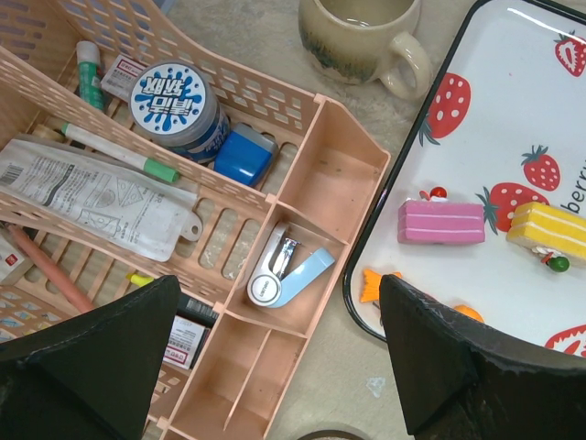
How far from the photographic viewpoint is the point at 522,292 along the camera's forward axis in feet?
1.016

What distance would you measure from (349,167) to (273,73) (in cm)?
12.2

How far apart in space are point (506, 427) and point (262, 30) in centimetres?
38.5

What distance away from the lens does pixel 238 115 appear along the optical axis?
0.341m

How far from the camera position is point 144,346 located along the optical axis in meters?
0.114

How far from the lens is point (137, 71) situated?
33.4 cm

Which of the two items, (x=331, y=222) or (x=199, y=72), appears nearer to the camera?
(x=199, y=72)

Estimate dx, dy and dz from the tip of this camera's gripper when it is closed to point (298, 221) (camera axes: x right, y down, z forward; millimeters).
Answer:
(9, -26, 128)

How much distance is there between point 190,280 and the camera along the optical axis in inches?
11.19

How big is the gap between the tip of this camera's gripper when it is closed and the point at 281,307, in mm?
154

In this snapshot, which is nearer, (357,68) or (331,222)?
(357,68)

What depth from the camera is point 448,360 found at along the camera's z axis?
0.082 meters

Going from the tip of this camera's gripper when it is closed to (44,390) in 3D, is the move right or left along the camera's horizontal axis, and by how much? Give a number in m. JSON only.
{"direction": "left", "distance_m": 0.041}

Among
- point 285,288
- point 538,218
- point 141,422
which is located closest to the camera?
point 141,422

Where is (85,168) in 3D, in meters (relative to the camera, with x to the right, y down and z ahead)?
(-0.188, -0.049, 0.314)

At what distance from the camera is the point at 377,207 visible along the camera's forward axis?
31.4 centimetres

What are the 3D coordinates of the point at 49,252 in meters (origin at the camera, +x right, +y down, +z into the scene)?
(-0.232, 0.028, 0.330)

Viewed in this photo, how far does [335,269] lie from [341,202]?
0.243 feet

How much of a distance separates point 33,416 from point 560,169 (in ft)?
1.315

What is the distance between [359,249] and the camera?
30.6cm

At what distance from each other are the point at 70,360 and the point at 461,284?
30.7cm

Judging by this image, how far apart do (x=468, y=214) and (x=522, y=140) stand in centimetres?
10.6

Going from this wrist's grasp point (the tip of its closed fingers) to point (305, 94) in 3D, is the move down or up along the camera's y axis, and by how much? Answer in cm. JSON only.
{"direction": "up", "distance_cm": 11.6}

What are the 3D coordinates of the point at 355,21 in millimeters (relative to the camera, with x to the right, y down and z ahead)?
(55, -192, 336)

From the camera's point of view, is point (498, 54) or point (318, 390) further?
point (498, 54)

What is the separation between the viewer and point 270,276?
0.883ft

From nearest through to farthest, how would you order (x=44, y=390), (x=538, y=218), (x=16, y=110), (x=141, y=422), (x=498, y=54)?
(x=44, y=390)
(x=141, y=422)
(x=538, y=218)
(x=16, y=110)
(x=498, y=54)
